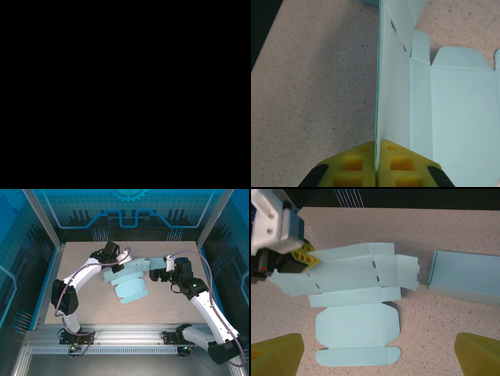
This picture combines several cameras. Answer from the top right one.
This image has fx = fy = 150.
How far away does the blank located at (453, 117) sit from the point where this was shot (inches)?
approximately 8.8 inches

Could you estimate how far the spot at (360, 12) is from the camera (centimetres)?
approximately 30.8 centimetres

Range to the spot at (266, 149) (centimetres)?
approximately 32.7 centimetres

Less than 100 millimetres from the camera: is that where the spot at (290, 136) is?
no

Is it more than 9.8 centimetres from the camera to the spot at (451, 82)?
yes

